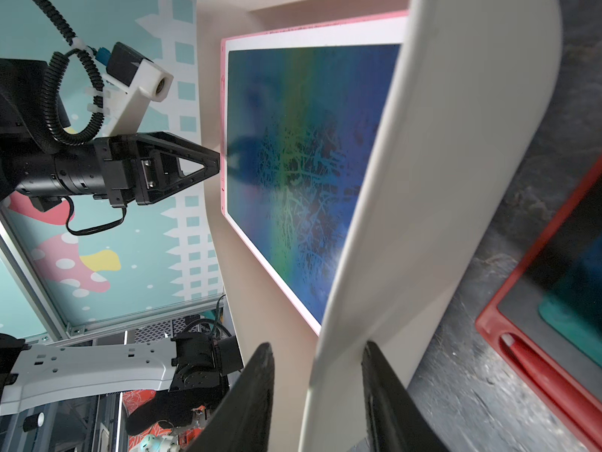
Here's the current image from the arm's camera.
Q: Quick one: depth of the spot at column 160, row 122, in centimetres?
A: It's 51.9 cm away.
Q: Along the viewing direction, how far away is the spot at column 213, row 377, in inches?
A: About 18.3 in from the camera.
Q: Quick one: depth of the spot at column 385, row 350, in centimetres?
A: Estimated at 10.6 cm.
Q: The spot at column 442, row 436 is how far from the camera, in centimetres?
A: The camera is 13.4 cm from the spot at column 442, row 436.
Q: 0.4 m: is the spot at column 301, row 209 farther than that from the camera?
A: No
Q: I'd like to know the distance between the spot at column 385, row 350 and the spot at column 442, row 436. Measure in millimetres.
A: Estimated: 76 mm.
